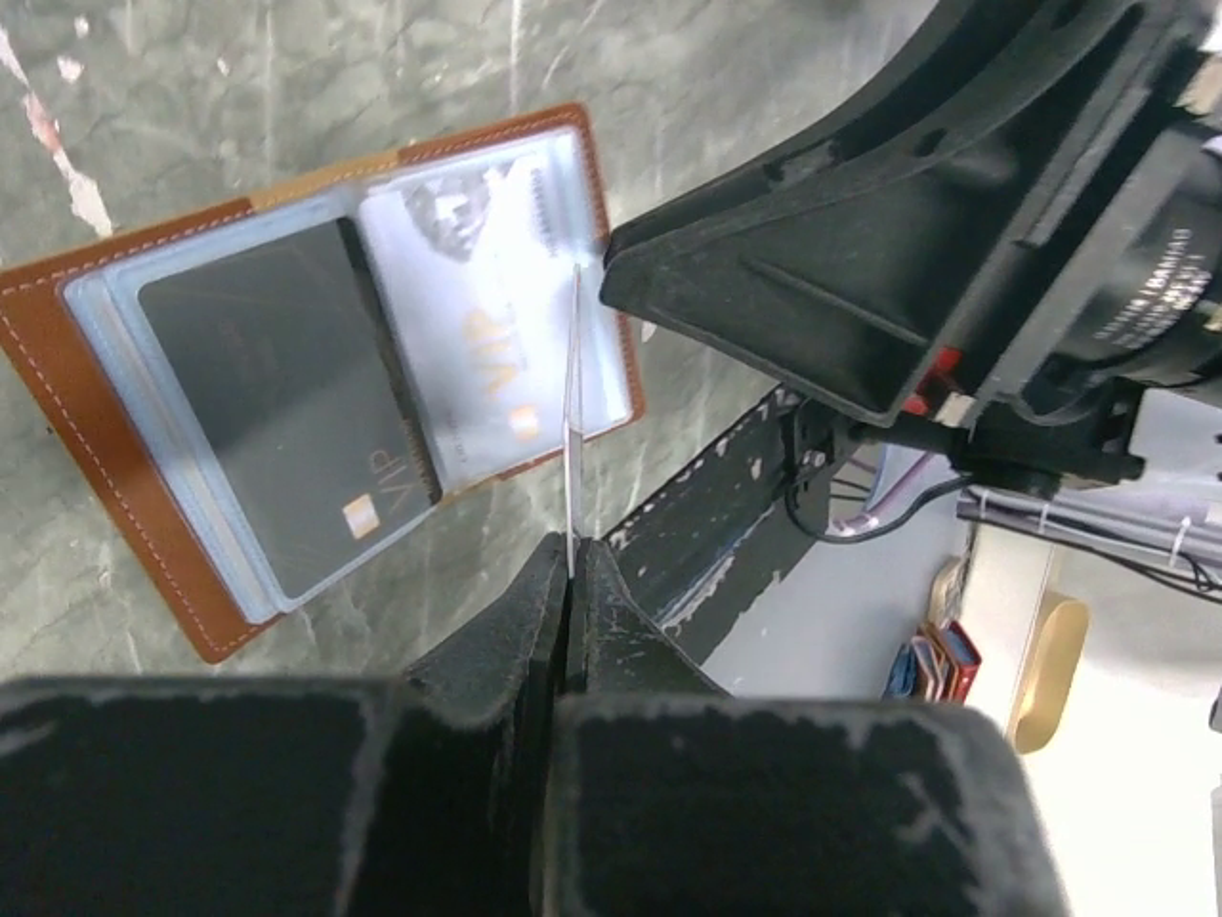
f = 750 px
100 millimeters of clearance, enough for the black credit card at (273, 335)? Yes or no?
Yes
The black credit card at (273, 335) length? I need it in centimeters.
It's about 8.4 centimeters long.
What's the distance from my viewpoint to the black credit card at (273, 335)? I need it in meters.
Somewhere near 0.175 meters.
